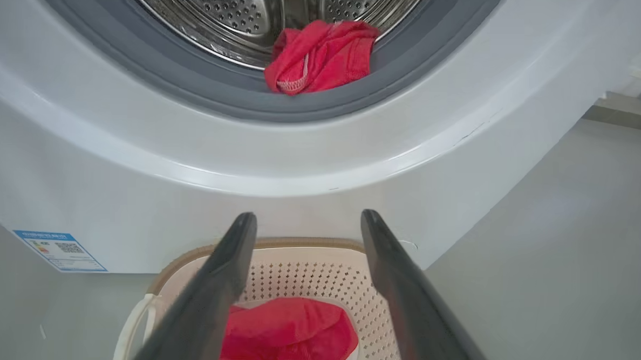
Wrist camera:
Q1. What's the distance from my viewpoint to pixel (603, 242)?
A. 0.667m
B. 1.440m
A1. A

Q2. For the log: distance between the grey rubber seal at (187, 86) and pixel (459, 13)?
A. 0.212m
B. 0.313m
C. 0.463m
A2. A

Q3. How far from the camera would you say the grey rubber seal at (187, 86) is?
A. 0.081m
B. 0.210m
C. 0.130m
A3. B

Q4. What's the depth of pixel (72, 53) in this frame?
A. 0.293m
B. 0.180m
A4. B

Q5. Estimate the real-world distance between pixel (352, 277) and pixel (256, 353).
A. 0.091m
B. 0.027m
C. 0.050m
D. 0.168m
A5. D

Q6. How far off is pixel (291, 299) from whoever took this picture?
A. 0.370m
B. 0.205m
A6. A

Q7. Would you say pixel (459, 13) or pixel (256, 353) is farther from the camera?
A. pixel (256, 353)
B. pixel (459, 13)
A7. A

Q8. distance from camera to pixel (352, 277)?
A. 0.066m
B. 0.216m
C. 0.120m
D. 0.392m
A8. D

